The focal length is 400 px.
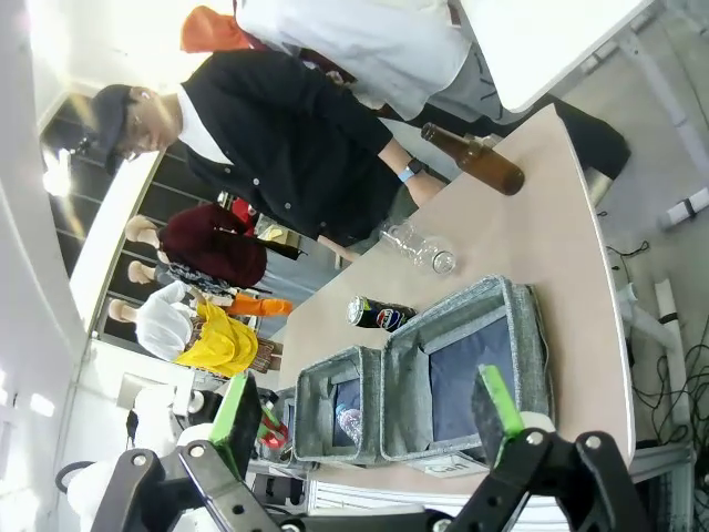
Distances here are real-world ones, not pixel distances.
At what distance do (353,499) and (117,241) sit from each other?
6.49 m

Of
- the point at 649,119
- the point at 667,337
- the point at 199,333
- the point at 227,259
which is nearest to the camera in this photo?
the point at 667,337

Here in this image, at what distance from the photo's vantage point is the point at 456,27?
97.6 centimetres

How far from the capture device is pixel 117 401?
15.910 feet

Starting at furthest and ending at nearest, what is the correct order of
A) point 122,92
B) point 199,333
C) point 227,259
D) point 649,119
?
point 199,333 > point 227,259 > point 649,119 > point 122,92

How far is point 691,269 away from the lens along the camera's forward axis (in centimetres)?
97.6

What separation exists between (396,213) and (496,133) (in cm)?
59.2

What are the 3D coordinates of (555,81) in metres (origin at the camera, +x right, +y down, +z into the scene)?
(0.361, -0.349, 0.605)

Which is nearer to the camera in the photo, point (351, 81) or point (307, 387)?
point (307, 387)

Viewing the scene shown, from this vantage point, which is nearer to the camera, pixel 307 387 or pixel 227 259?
pixel 307 387

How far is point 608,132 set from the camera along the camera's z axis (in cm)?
125.5

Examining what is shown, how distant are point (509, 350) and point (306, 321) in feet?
2.84

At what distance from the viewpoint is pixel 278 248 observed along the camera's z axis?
2545 mm

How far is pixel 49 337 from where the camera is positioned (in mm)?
3241

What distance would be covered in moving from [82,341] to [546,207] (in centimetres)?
585.6

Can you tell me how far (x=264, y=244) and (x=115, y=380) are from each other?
4221 millimetres

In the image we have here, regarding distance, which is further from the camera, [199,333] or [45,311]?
[45,311]

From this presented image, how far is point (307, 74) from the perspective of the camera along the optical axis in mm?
849

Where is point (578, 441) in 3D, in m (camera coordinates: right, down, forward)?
(0.062, 0.047, 0.094)

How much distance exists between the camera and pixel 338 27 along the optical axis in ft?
3.09

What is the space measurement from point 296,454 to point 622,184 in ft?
4.84

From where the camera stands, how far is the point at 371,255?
103.7 centimetres

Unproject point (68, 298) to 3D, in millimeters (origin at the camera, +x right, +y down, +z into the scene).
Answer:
(-3220, 267, 3700)
